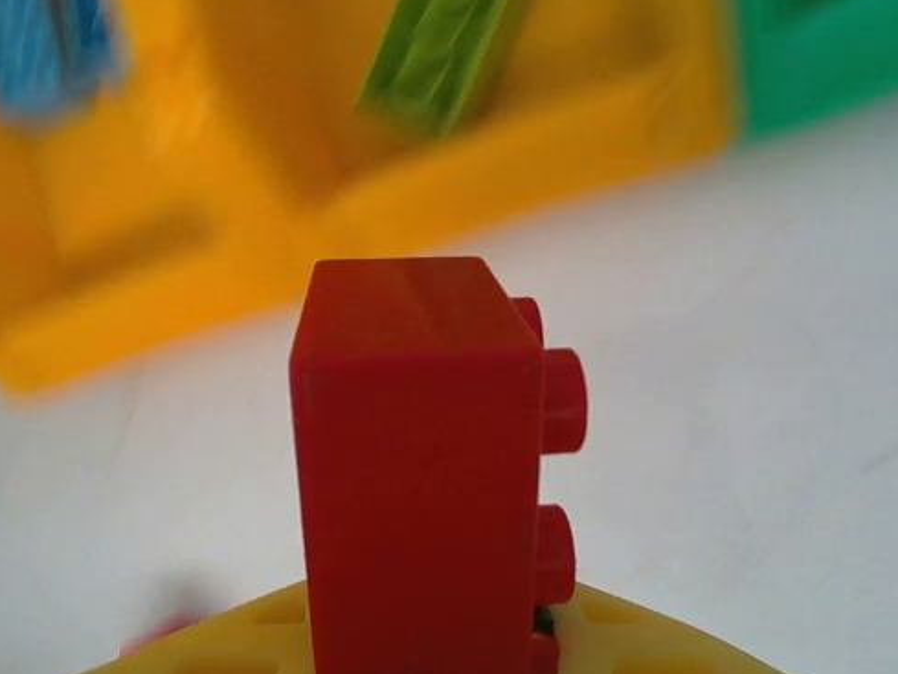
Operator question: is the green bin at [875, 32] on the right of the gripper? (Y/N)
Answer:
Y
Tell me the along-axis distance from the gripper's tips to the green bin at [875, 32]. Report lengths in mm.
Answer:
Around 107 mm to go.
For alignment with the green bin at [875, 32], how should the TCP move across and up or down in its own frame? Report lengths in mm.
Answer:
Shift 97 mm right and 66 mm up.
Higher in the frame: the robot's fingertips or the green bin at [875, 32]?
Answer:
The green bin at [875, 32] is higher in the frame.
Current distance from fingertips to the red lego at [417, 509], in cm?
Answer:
Roughly 4.3 cm.
